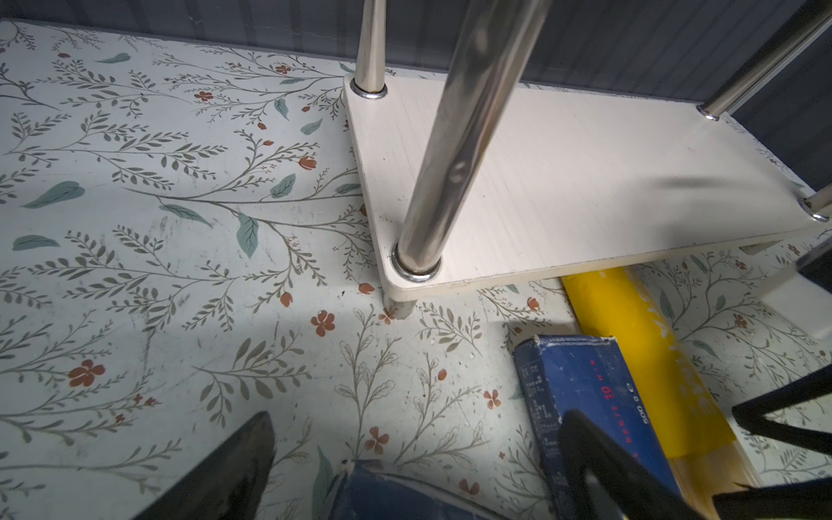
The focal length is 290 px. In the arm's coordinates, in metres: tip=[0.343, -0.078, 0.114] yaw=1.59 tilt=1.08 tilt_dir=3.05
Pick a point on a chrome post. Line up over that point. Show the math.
Chrome post: at (501, 26)
Spot straight below the gripper: (381, 451)
Error right in the picture ≈ 0.007 m
Error up in the picture ≈ 0.076 m
Picture right, in the arm's axes = (cos(yaw), sin(yaw)) = (cos(1.59), sin(1.59)) = (-0.019, 1.000)
Picture up, in the arm's axes = (-sin(yaw), cos(yaw)) = (-1.000, -0.019)
Move = error right × picture right + error up × picture up = 0.007 × (-0.019, 1.000) + 0.076 × (-1.000, -0.019) = (-0.076, 0.006) m
Goal = tip + move = (0.343, -0.078) + (-0.076, 0.006) = (0.267, -0.072) m
Length of the move = √((-0.076)² + 0.006²) = 0.076 m
Lined up to begin with (within 0.02 m)? 0.076 ≥ 0.02, so no
